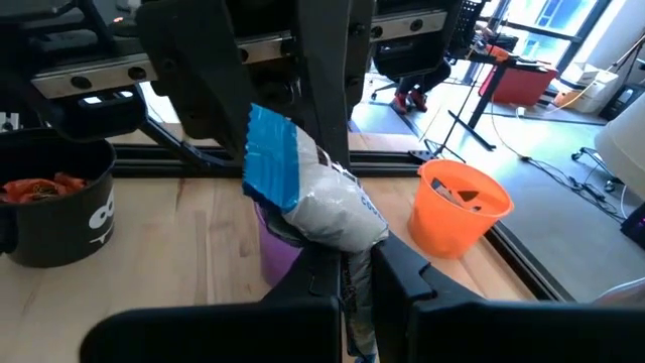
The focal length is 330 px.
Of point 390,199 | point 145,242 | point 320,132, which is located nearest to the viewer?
point 320,132

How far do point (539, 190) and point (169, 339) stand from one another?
3.241 meters

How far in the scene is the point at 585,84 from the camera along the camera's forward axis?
179.67 inches

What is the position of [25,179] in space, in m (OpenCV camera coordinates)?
(-0.372, -0.003, 0.397)

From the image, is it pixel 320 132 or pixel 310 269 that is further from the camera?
pixel 320 132

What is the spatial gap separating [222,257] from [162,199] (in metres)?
0.151

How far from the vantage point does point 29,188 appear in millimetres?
393

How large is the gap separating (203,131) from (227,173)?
1.520 ft

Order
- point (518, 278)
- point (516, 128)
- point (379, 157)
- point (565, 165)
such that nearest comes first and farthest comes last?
point (518, 278) → point (379, 157) → point (565, 165) → point (516, 128)

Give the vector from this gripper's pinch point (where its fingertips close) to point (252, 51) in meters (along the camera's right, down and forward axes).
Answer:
(-0.042, -0.072, 0.024)

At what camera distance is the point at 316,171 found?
87mm

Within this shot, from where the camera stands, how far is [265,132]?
8.6 cm

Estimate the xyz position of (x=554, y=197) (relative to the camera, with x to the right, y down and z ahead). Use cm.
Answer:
(187.0, 12.0, 270.4)

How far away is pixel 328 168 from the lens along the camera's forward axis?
90 mm

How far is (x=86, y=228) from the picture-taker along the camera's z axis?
37.9cm

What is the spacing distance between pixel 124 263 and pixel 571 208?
3.121 metres

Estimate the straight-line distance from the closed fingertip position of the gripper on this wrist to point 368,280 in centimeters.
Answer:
2.3

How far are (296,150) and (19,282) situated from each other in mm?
454

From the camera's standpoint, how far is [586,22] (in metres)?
4.452

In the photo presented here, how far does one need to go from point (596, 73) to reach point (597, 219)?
9.877 ft

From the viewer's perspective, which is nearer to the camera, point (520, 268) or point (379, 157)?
point (520, 268)

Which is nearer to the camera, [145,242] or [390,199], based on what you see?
[145,242]

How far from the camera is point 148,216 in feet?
1.577

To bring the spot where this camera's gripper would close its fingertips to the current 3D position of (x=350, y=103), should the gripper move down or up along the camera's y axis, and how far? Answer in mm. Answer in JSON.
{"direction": "up", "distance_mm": 55}

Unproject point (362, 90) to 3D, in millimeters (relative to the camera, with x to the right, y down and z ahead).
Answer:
(15, -42, 148)

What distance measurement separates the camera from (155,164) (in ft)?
1.808

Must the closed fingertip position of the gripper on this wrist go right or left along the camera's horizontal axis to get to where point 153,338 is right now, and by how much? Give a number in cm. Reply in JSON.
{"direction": "left", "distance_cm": 3.0}
